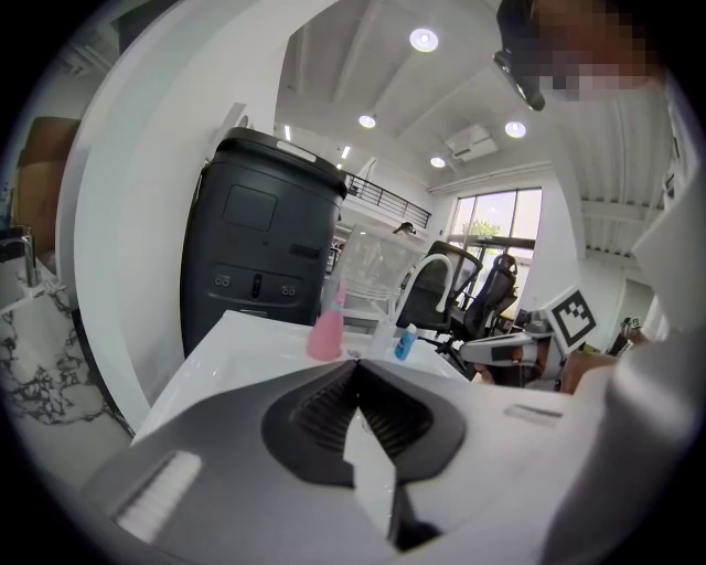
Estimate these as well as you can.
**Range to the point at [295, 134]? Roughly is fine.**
That's 4.5 metres.

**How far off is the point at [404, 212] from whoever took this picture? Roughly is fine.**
6.2 metres.

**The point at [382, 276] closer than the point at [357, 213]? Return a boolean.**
True

